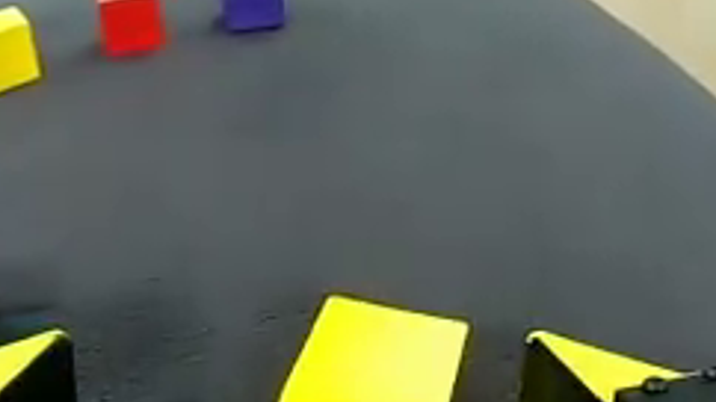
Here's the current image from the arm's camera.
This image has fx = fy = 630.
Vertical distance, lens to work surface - 0.127 metres
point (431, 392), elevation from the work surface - 0.029 metres
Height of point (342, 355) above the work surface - 0.028 metres
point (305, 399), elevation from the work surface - 0.028 metres
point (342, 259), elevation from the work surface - 0.000 metres
